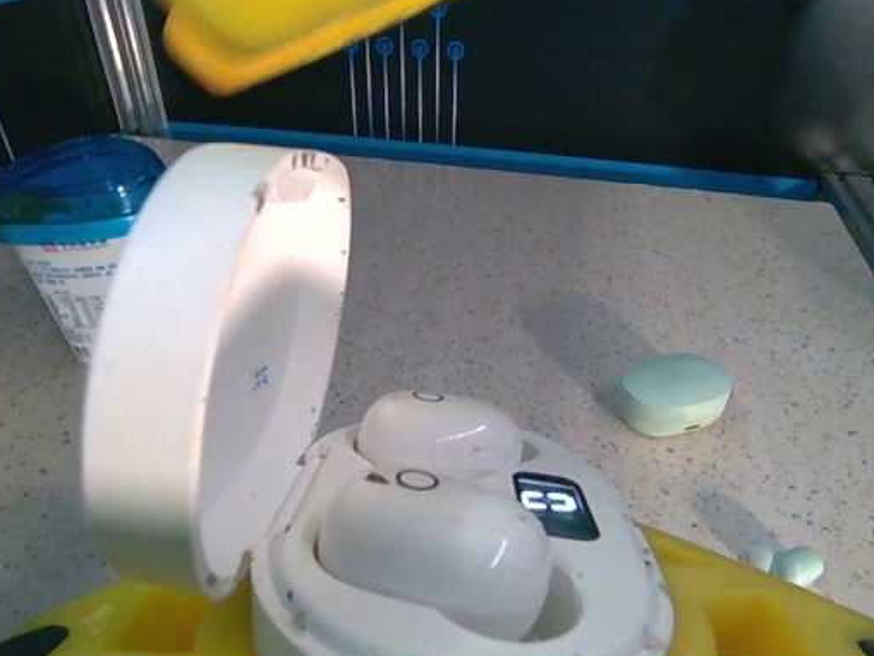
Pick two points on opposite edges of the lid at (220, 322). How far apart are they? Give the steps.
Real size ≈ 3.7 cm
Opposite edges: (160, 582), (262, 147)
Apparent size = √((262 − 160)² + (582 − 147)²) = 447 px
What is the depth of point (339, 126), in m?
0.733
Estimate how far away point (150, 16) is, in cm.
70.8
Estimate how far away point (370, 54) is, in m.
0.681
